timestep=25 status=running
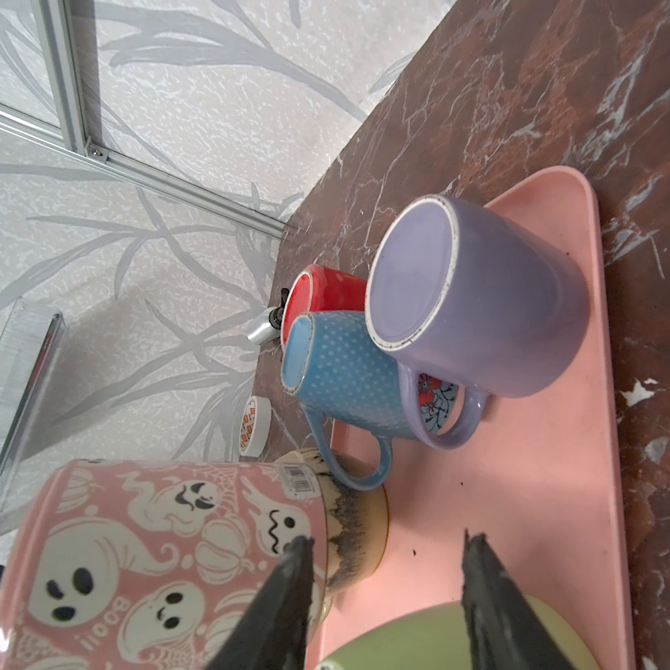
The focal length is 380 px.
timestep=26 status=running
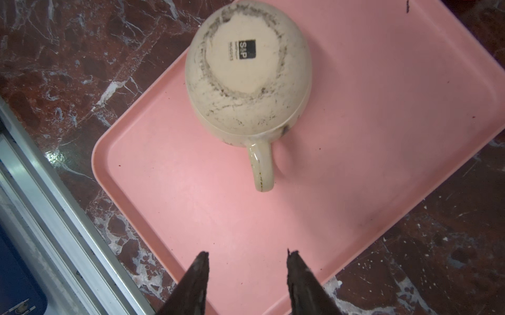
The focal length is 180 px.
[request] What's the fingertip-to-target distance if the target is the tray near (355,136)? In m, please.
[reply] 0.169
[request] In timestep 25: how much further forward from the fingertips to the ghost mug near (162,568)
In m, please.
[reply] 0.038
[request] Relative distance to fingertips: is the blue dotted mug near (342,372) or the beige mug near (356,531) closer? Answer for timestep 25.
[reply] blue dotted mug
